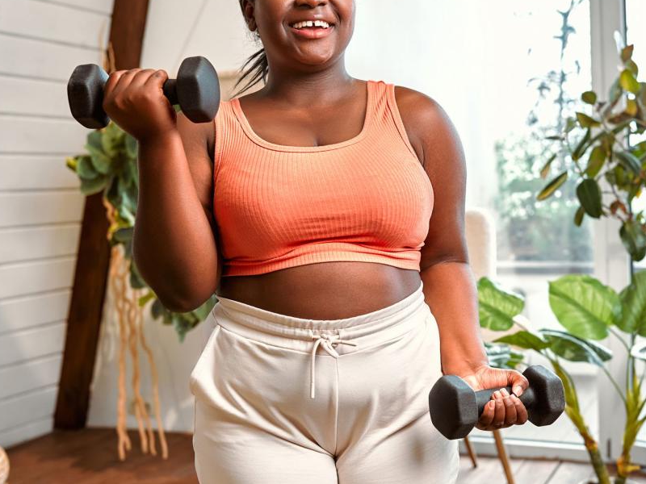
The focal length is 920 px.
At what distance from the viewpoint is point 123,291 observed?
11.3ft

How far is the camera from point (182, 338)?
324 centimetres

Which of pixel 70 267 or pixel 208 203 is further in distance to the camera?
pixel 70 267

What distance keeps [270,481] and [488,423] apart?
25 cm

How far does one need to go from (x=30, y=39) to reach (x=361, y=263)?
2.63 m

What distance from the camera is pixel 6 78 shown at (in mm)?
3292

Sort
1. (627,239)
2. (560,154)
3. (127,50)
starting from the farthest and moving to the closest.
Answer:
(127,50)
(560,154)
(627,239)

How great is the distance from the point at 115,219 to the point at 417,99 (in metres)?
2.39

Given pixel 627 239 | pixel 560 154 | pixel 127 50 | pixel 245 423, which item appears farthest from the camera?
pixel 127 50

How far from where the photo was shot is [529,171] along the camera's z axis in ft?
10.3

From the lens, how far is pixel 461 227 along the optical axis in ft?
3.92

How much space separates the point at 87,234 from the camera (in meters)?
3.76

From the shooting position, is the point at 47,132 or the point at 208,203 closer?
the point at 208,203

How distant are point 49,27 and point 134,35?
1.21ft

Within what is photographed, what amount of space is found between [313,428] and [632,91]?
174 centimetres

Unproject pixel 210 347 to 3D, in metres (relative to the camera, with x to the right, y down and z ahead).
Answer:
(-0.13, 0.12, 1.09)

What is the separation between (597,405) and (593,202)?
896 mm

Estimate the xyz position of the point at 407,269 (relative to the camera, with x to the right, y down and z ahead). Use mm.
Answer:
(104, 33, 1119)

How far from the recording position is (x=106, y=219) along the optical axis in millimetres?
3742

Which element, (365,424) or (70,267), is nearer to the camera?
(365,424)

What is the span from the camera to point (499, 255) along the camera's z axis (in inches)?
127

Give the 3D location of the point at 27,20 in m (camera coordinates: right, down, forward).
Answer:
(-1.04, -0.78, 3.31)

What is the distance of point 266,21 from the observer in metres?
1.13
